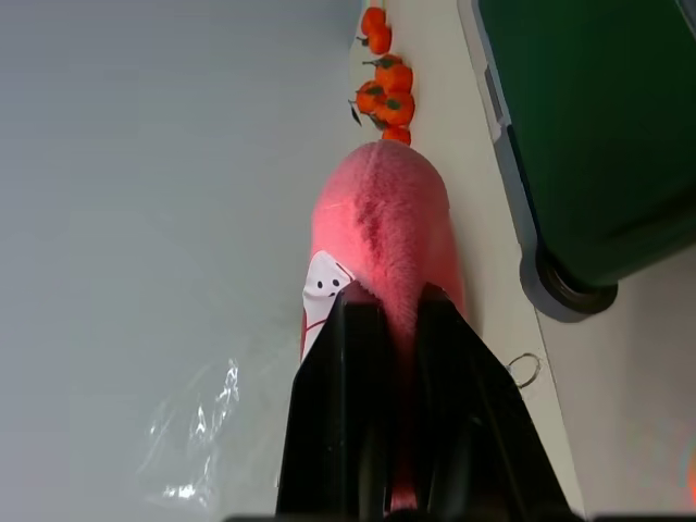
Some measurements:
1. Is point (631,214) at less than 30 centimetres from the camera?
Yes
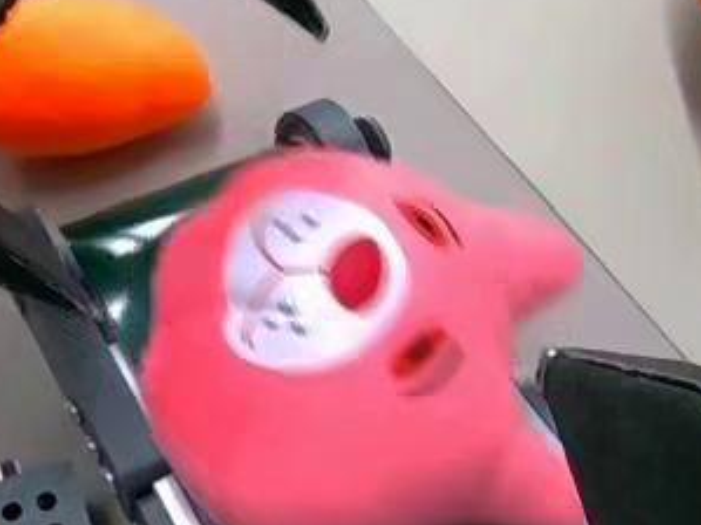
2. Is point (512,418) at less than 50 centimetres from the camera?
Yes
